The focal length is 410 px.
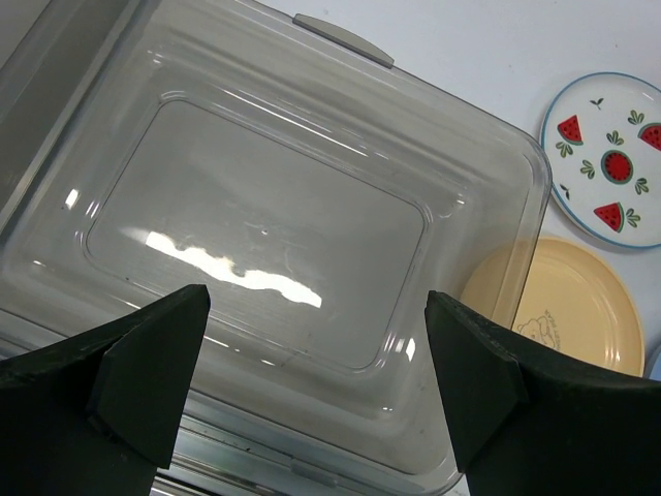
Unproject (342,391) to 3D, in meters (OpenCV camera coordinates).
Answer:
(0.011, 0.128, 0.372)

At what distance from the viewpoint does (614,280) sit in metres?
0.413

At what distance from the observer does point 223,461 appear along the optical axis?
35.8 centimetres

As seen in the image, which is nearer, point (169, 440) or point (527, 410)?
point (527, 410)

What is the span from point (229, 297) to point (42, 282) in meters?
0.160

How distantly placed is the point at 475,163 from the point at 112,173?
0.349m

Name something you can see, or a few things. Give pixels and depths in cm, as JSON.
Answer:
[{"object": "yellow-orange plate", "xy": [558, 310], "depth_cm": 41.8}, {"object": "bin", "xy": [289, 227], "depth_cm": 39.0}]

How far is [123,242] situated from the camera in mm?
364

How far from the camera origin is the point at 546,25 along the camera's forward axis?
482mm

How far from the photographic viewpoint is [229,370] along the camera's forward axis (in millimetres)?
361

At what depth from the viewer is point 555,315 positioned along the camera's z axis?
416mm

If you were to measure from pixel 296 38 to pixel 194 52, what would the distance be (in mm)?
129

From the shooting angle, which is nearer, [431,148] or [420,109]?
[420,109]

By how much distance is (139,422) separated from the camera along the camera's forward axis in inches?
3.91

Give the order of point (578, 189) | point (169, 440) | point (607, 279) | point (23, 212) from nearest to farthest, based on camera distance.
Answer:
point (169, 440) < point (23, 212) < point (607, 279) < point (578, 189)

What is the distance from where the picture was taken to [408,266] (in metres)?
0.402

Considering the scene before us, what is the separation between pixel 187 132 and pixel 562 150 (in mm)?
404

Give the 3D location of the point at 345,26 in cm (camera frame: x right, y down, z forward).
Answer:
(1.6, -24.6, 44.0)
